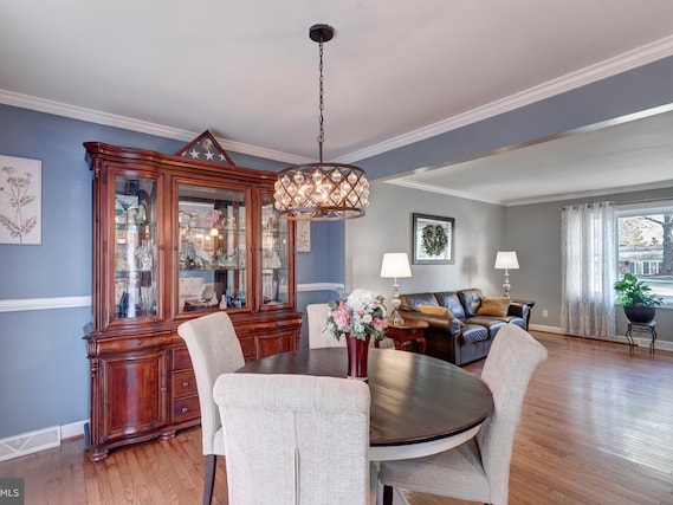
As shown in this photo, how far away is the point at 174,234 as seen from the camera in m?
2.64

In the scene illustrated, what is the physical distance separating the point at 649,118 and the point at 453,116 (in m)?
1.64

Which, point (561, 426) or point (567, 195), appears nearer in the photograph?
point (561, 426)

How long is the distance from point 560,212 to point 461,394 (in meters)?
6.19

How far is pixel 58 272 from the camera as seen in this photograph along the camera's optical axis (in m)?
2.50

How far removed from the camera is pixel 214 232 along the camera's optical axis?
3.00 meters

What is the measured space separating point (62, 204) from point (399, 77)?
2550 millimetres

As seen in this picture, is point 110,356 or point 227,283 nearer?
point 110,356

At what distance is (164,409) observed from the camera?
2521 millimetres

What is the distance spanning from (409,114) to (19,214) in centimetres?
293

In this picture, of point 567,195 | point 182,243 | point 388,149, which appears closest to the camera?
point 182,243

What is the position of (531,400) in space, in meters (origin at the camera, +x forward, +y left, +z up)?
(3.42, -1.84, -1.40)

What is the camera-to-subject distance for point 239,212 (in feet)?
10.1

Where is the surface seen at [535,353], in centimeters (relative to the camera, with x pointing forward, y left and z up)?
(146, -80, -41)

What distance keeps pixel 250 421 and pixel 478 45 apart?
6.87 feet

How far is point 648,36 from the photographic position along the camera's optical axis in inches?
73.8

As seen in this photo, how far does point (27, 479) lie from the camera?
2.05 m

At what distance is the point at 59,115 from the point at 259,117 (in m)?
1.46

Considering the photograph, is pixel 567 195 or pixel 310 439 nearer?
pixel 310 439

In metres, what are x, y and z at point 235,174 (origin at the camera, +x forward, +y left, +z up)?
(2.95, 0.86, 0.66)

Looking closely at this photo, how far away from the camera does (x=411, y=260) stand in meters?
5.24

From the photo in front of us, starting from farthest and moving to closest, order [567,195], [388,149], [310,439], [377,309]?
1. [567,195]
2. [388,149]
3. [377,309]
4. [310,439]

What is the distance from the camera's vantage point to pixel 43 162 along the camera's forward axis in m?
2.45
